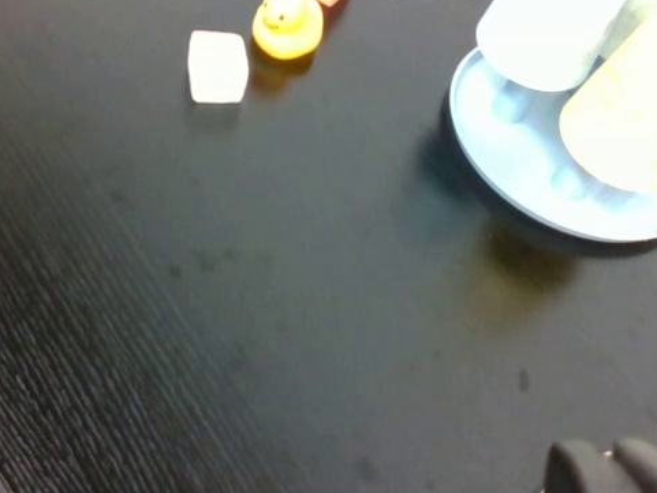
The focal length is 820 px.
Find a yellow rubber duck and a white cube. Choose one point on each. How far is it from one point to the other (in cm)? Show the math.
Yellow rubber duck: at (288, 18), depth ≈ 58.6 cm
White cube: at (216, 52), depth ≈ 56.0 cm
Difference in the image plane ≈ 5.8 cm
Depth difference = 58.6 - 56.0 = 2.6 cm
Straight-line distance = sqrt(difference in the image plane^2 + depth difference^2) = sqrt(5.8^2 + 2.6^2) = 6.4 cm
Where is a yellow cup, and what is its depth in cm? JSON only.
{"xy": [635, 120], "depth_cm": 47.7}
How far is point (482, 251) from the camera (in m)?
0.532
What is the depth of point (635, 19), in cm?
48.3
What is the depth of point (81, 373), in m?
0.441
